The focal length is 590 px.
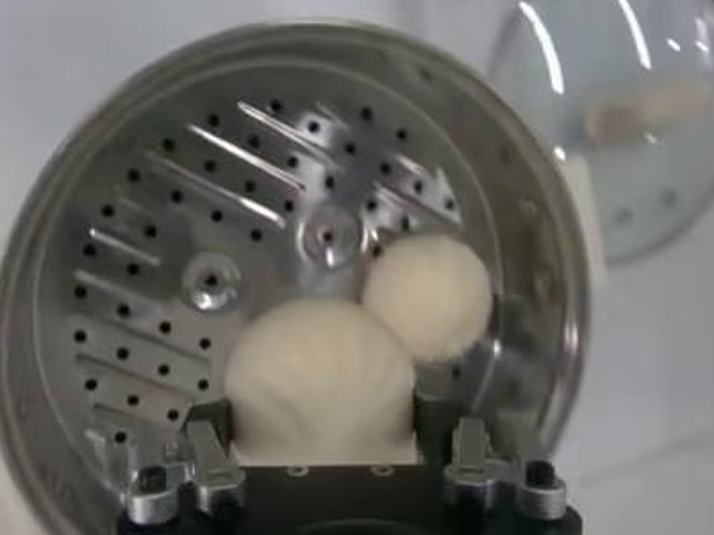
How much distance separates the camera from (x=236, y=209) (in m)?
0.33

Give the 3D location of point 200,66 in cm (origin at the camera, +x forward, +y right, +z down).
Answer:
(27.7, -7.5, -9.6)

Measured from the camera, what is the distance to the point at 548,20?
0.54 m

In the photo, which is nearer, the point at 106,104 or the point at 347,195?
the point at 106,104

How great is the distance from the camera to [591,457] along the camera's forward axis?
2.119ft

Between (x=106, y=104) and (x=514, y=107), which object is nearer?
(x=106, y=104)

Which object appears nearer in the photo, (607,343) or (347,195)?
(347,195)

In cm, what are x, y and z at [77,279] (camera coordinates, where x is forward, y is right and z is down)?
(30.0, -14.9, 0.6)

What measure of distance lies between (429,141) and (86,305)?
21.2cm

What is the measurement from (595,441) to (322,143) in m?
0.48

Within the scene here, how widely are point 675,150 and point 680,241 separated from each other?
9.4 centimetres

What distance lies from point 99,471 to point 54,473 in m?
0.05

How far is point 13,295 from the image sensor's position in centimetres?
24.3

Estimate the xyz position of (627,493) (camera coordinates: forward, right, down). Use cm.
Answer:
(61.7, 27.2, 22.9)

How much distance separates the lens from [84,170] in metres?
0.28

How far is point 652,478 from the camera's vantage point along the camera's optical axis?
63.5cm

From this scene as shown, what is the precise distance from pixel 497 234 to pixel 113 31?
1.014 feet

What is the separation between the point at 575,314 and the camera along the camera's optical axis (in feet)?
1.08

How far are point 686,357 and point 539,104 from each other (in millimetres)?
330

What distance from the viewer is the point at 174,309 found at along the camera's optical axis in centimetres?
32.1

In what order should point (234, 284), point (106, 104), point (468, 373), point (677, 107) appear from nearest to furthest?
point (106, 104) → point (234, 284) → point (468, 373) → point (677, 107)

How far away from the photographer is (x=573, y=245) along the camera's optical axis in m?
0.32

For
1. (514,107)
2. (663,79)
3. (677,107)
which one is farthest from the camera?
(663,79)
